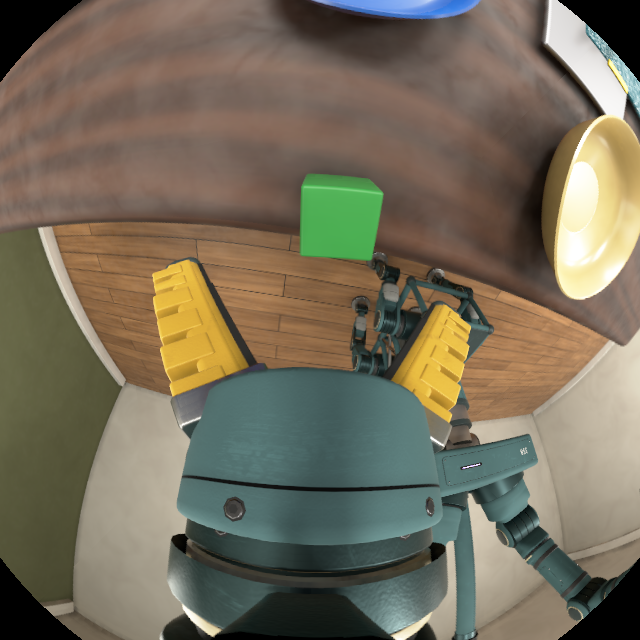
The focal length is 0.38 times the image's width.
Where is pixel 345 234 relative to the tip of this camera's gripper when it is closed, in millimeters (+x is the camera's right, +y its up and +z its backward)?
(15, 38, -8)

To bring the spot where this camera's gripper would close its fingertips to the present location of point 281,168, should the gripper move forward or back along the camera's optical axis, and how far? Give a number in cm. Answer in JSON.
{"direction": "forward", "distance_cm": 1.8}

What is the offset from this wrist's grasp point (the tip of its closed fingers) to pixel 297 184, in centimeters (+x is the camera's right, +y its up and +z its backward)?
(-1.4, 8.2, -2.6)

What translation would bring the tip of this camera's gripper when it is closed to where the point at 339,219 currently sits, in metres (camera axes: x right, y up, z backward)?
(0.012, 0.044, -0.002)

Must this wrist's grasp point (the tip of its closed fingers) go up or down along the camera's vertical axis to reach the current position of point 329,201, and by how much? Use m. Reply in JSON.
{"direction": "up", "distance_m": 0.052}

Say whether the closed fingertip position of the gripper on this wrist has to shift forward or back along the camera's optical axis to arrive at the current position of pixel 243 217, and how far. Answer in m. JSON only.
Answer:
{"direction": "forward", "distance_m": 0.045}

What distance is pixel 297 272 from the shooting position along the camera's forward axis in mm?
1095

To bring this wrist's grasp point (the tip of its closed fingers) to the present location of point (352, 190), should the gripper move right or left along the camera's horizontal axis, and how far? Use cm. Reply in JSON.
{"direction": "right", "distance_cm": 1.8}

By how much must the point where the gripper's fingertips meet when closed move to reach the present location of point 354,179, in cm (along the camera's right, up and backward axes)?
(2.3, 7.7, -1.2)

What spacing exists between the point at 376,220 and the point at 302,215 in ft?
0.131

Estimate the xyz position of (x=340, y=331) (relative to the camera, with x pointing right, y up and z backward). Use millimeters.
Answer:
(116, -65, -1359)

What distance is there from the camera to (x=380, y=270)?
0.848m

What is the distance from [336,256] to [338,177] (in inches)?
2.05

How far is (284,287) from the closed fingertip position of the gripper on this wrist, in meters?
1.061

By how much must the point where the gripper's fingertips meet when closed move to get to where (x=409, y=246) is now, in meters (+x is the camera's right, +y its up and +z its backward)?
(0.073, 0.049, -0.058)

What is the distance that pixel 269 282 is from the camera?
1135mm

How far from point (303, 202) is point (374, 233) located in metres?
0.042

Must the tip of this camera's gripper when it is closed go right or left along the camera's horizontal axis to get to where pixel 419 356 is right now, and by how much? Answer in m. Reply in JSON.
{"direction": "right", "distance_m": 0.037}

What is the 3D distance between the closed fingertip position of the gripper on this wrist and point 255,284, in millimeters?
1085

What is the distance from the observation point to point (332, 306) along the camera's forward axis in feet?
4.047
